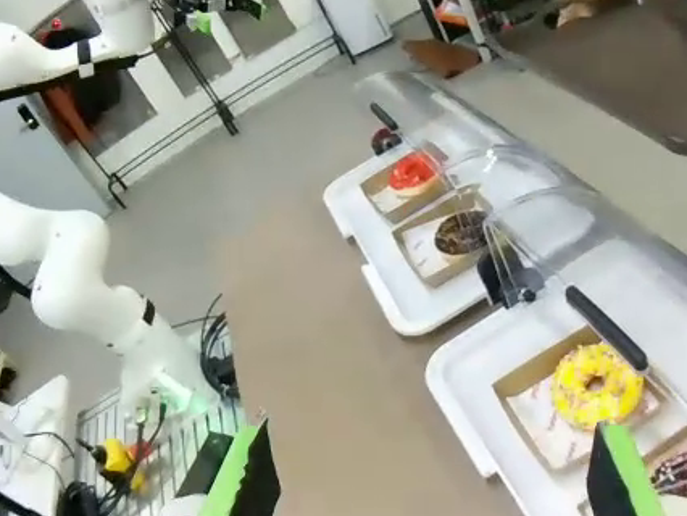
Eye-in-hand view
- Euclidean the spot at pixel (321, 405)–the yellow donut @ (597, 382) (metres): 0.35
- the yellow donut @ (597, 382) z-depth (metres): 0.55
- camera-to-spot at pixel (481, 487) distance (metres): 0.55
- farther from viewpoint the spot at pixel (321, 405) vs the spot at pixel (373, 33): spot at pixel (373, 33)
